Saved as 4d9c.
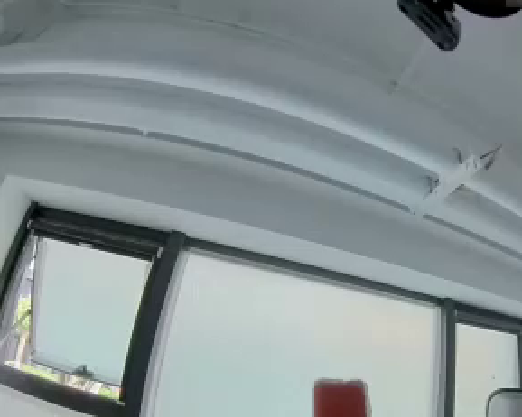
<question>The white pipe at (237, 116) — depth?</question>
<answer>around 1.05m</answer>
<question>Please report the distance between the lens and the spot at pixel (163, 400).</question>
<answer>around 1.10m</answer>
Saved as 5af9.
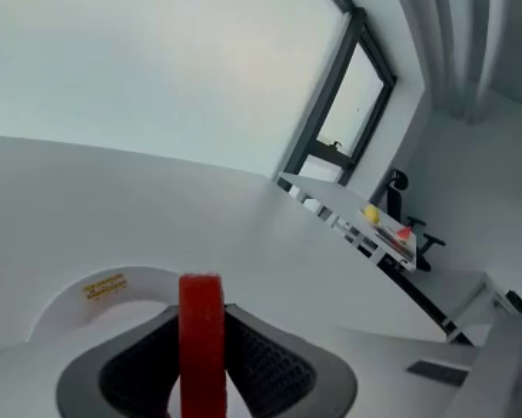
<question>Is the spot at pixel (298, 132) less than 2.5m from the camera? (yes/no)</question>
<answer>yes</answer>
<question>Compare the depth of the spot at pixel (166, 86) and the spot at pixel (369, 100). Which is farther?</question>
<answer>the spot at pixel (369, 100)</answer>
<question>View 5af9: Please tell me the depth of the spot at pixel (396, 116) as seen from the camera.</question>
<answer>around 1.67m</answer>
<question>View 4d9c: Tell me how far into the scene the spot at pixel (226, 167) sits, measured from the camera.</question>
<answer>around 1.31m</answer>
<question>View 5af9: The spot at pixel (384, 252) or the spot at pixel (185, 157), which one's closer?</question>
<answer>the spot at pixel (384, 252)</answer>
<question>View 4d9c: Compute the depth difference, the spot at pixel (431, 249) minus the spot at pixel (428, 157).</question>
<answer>around 0.36m</answer>
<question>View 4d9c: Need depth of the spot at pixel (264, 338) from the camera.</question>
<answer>around 1.27m</answer>
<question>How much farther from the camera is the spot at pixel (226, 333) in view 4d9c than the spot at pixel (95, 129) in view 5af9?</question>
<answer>0.71m</answer>
